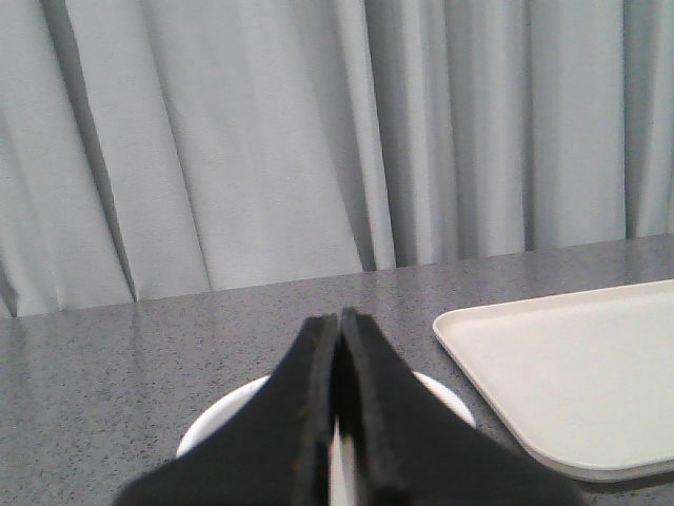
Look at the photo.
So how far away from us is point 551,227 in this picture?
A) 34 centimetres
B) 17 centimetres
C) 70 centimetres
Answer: C)
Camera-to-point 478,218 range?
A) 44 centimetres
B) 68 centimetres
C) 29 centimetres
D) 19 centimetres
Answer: B)
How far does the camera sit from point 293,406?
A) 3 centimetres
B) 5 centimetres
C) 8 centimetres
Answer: C)
